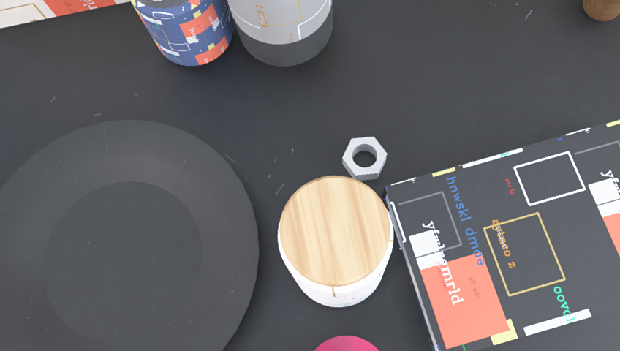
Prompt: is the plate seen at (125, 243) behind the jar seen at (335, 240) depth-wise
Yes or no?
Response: Yes.

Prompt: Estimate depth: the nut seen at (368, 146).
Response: 50.9 centimetres.

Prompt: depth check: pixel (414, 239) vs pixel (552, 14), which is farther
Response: Pixel (552, 14).

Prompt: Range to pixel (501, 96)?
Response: 52.8 centimetres.

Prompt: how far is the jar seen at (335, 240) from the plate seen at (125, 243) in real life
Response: 21.7 centimetres.

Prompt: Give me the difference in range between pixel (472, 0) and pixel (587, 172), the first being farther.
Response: 8.7 centimetres.

